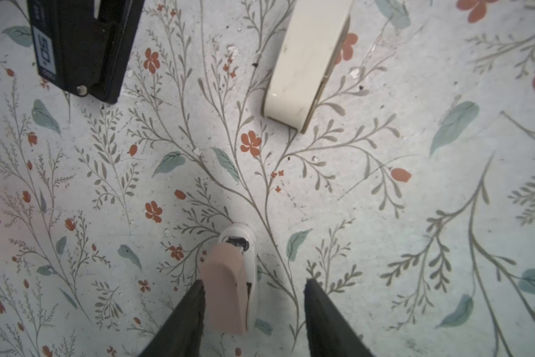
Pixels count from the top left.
1. Euclidean distance, fingertips → the black stapler at <81, 45>? [millimetres] Digits only.
162
2. How far is the label at <43, 42> from the fingertips, broken down into sideways, up-down and forward-back? [millimetres] Digits only. Use signs: + is right and down and forward.
(-118, -98, 76)
